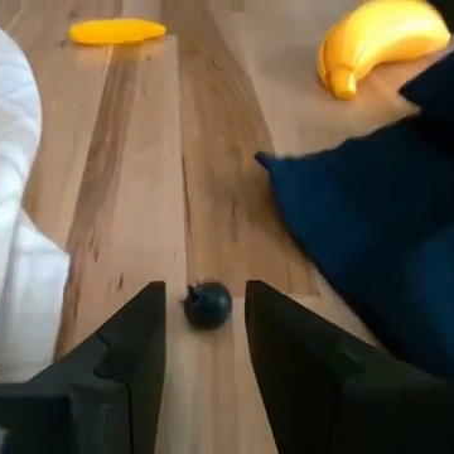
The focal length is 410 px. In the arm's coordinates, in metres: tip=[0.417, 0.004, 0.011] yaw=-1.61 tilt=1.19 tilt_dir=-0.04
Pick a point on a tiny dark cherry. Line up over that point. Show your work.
Tiny dark cherry: pixel (207, 304)
Where the gripper would land: (207, 331)
Error right in the image: about 0.000 m
Error up in the image: about 0.005 m
Image right, in the arm's axes = (cos(yaw), sin(yaw)) = (cos(-1.61), sin(-1.61)) = (-0.039, -0.999)
Image up, in the arm's axes = (-sin(yaw), cos(yaw)) = (0.999, -0.039)
Move = error right * image right + error up * image up = 0.000 * (-0.039, -0.999) + 0.005 * (0.999, -0.039) = (0.005, 0.000) m
Target = tip + move = (0.417, 0.004) + (0.005, 0.000) = (0.422, 0.004) m
Distance to move = sqrt(0.005^2 + 0.000^2) = 0.005 m
Lined up before the move (within 0.02 m)? 0.005 < 0.02, so yes
